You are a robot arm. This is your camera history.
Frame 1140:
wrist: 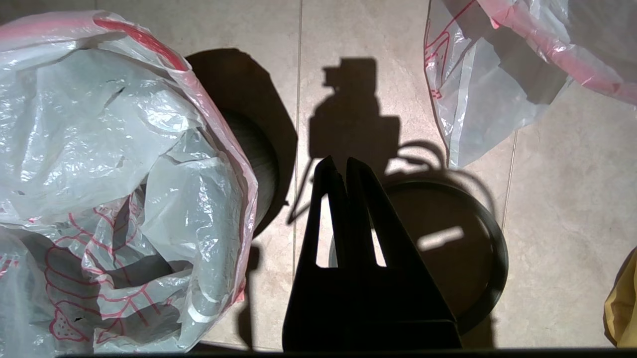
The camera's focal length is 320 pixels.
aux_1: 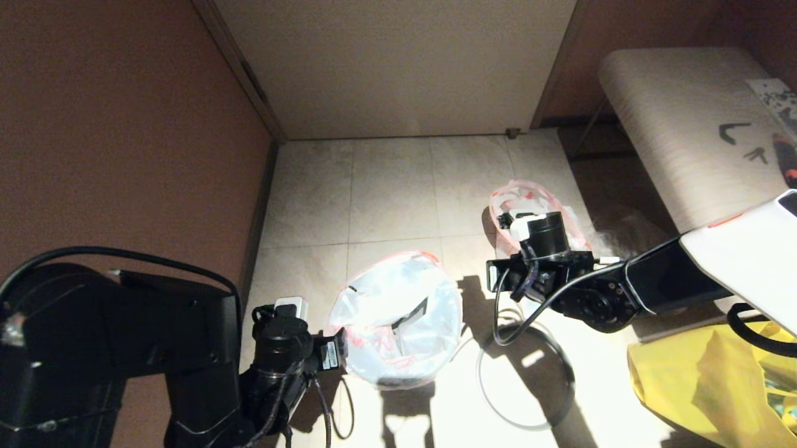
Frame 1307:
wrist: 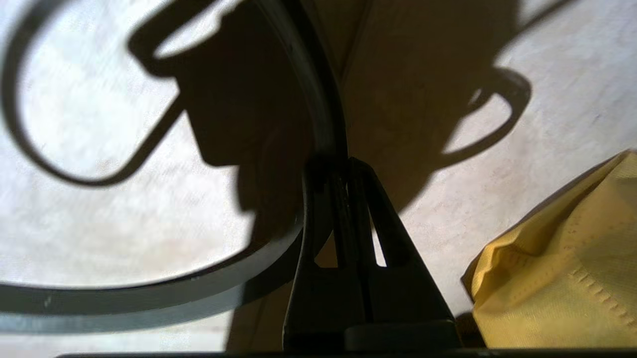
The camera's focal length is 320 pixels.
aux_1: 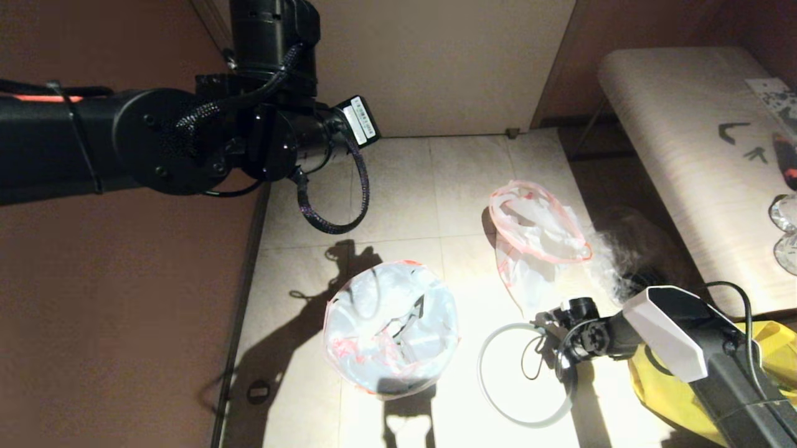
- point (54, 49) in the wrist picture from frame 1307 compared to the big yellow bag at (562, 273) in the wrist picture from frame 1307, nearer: point (54, 49) in the wrist picture from frame 1307
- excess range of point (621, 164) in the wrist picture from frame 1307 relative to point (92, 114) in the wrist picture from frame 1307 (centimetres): 6.0
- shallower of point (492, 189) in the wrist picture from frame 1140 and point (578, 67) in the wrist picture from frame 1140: point (578, 67) in the wrist picture from frame 1140
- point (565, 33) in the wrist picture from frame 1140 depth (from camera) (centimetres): 25.7
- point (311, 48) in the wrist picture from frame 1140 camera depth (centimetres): 45.0
